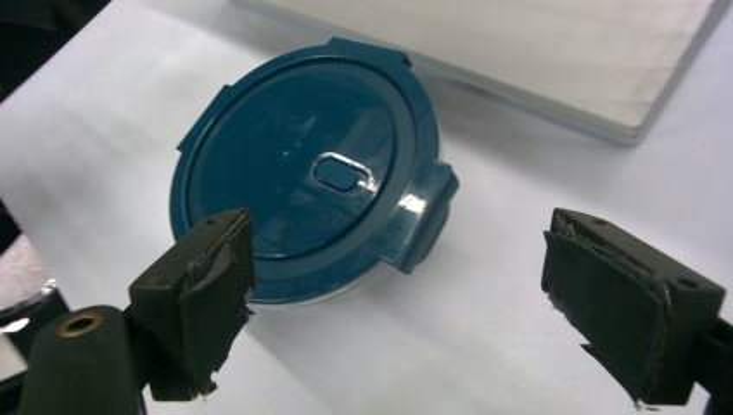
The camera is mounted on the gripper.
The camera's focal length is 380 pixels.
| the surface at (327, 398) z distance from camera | 20.6 centimetres |
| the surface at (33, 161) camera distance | 37.9 centimetres |
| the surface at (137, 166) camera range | 32.9 centimetres |
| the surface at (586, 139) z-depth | 21.7 centimetres |
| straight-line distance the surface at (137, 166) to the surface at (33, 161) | 14.5 centimetres |
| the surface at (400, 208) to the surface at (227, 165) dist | 10.0 centimetres |
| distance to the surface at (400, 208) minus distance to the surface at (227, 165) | -4.0 centimetres |
